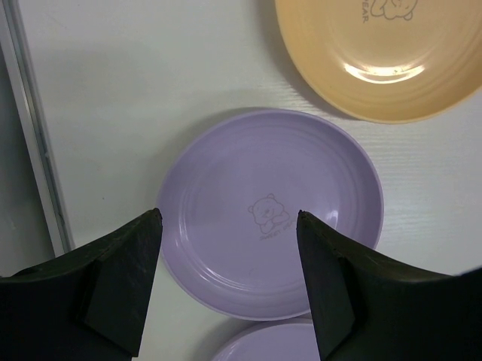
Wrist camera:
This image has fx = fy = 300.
(1) Robot, how far forward along the approach axis is the lavender plate near x=271, y=211 from your fingertips (metres)? Reply in plain English.
Solution: Along where the gripper points, the separation between its tips and the lavender plate near x=271, y=211 is 0.072 metres.
(2) Moving forward 0.056 metres along where it's aimed, does the hand stay short of the metal edge strip near x=30, y=135?
Solution: Yes
(3) The peach plate near x=384, y=53 is to the right of the end effector, true?
Solution: Yes
(4) Can you tell how far the peach plate near x=384, y=53 is from the camera (metres)? Reply in plain English.
Solution: In this image, the depth of the peach plate near x=384, y=53 is roughly 0.238 metres.
(5) need to line the fingers up with the metal edge strip near x=30, y=135, which way, left or right? Reply in plain English.
Solution: In this image, the metal edge strip near x=30, y=135 sits on the gripper's left.
(6) Identify whether the lavender plate near x=271, y=211 is left or right of the gripper in the image. Reply in plain English.
Solution: For alignment with the lavender plate near x=271, y=211, the direction of travel is right.
